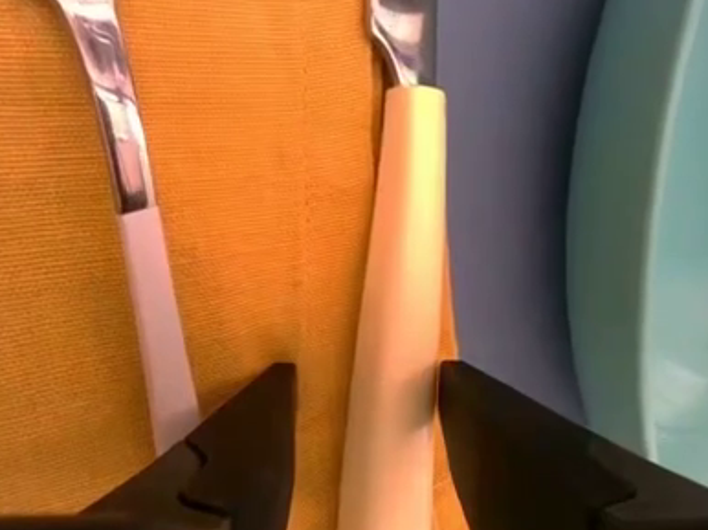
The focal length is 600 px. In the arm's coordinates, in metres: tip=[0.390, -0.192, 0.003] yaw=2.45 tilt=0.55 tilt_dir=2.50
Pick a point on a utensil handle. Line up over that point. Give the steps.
Utensil handle: at (384, 512)
Where the gripper would land: (360, 380)
Offset right in the image ≈ -0.006 m (measured in the arm's xy plane; from this camera angle, the point appears right of the landing spot)
Offset up in the image ≈ -0.016 m
Image right, in the arm's axes = (cos(yaw), sin(yaw)) = (cos(2.45), sin(2.45)) = (-0.770, 0.638)
Image up, in the arm's axes = (-sin(yaw), cos(yaw)) = (-0.638, -0.770)
Move = offset right × image right + offset up × image up = -0.006 × (-0.770, 0.638) + (-0.016) × (-0.638, -0.770) = (0.015, 0.008) m
Goal = tip + move = (0.390, -0.192) + (0.015, 0.008) = (0.405, -0.184) m
Length of the move = √(0.015² + 0.008²) = 0.017 m
Lined up before moving (within 0.02 m)? 0.017 < 0.02, so yes
